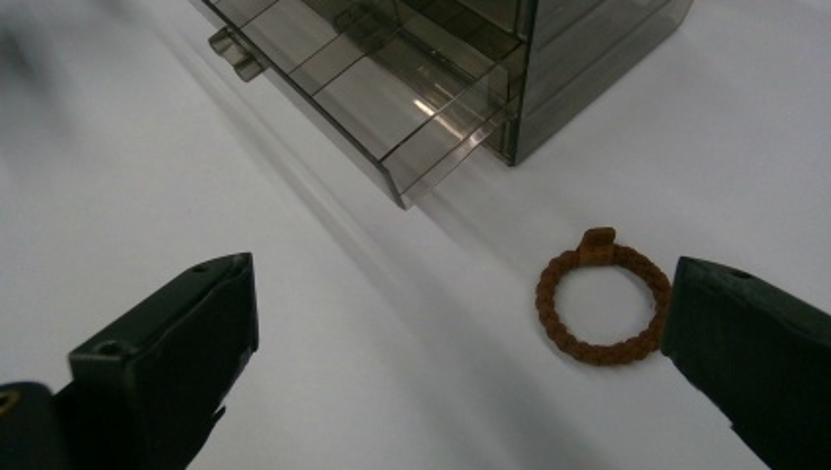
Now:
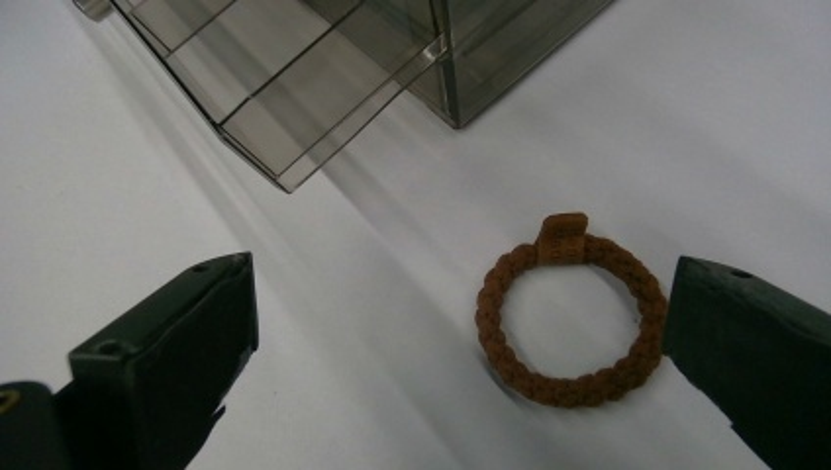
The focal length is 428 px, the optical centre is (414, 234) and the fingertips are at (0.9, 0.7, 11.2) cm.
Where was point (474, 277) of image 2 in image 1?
[531, 275]
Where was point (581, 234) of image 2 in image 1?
[610, 243]
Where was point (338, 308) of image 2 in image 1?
[427, 299]
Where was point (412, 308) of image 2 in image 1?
[487, 298]
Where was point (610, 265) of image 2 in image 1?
[632, 265]
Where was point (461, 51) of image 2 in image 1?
[526, 113]
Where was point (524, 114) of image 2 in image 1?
[562, 156]
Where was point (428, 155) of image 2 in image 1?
[489, 185]
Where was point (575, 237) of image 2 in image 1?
[606, 245]
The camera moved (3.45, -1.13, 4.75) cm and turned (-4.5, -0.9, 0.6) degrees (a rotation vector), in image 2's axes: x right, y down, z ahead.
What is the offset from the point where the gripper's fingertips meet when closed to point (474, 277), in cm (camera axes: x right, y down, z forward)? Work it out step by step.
Same point in image 1: (531, 275)
Lens distortion: small
Without the rotation = (531, 275) rotated by (4.5, 0.9, -0.6) degrees = (538, 240)
Parallax in x = 538 - 474 = 64 px
Pixels from centre = 538 - 414 = 124 px
Depth = (focal length * move right - pixels from centre * move ahead) / parallax = (428 * 3.45 - 124 * 4.75) / 64 = (1476.6 - 589) / 64 = 887.6 / 64 = 13.9 cm
Right of the camera = (x - centre x) * depth / focal length = (474 - 414) * 13.9 / 428 = 1.9 cm
Down from the camera = (y - centre y) * depth / focal length = (277 - 234) * 13.9 / 428 = 1.4 cm
Offset = (right, down, depth) - fingertips = (1.9, 1.4, 13.9) - (0.9, 0.7, 11.2) = (1.0, 0.7, 2.7) cm
Is that point where the fingertips would close? no
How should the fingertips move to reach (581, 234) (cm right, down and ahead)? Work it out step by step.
Same point in image 1: (610, 243)
Lens distortion: small
Without the rotation = (610, 243) rotated by (4.5, 0.9, -0.6) degrees = (618, 207)
Parallax in x = 618 - 581 = 37 px
Pixels from centre = 618 - 414 = 204 px
Depth = (focal length * move right - pixels from centre * move ahead) / parallax = (428 * 3.45 - 204 * 4.75) / 37 = (1476.6 - 969) / 37 = 507.6 / 37 = 13.7 cm
Right of the camera = (x - centre x) * depth / focal length = (581 - 414) * 13.7 / 428 = 5.3 cm
Down from the camera = (y - centre y) * depth / focal length = (234 - 234) * 13.7 / 428 = 0.0 cm
Offset = (right, down, depth) - fingertips = (5.3, 0.0, 13.7) - (0.9, 0.7, 11.2) = (4.4, -0.7, 2.5) cm
Is that point where the fingertips would close? no
